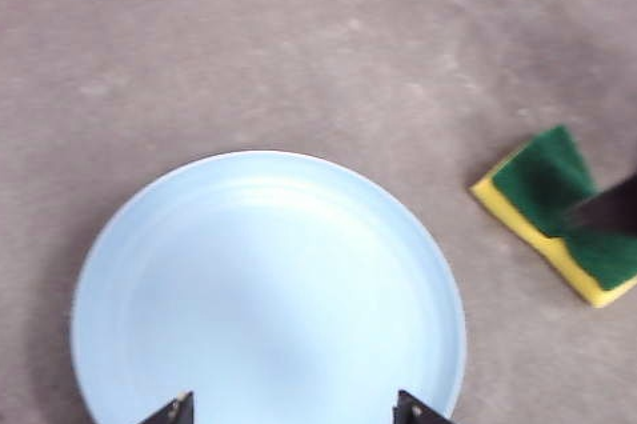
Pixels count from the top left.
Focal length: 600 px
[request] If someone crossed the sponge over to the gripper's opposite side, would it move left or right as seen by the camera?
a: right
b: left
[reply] b
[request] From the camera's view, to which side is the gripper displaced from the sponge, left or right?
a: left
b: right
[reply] a
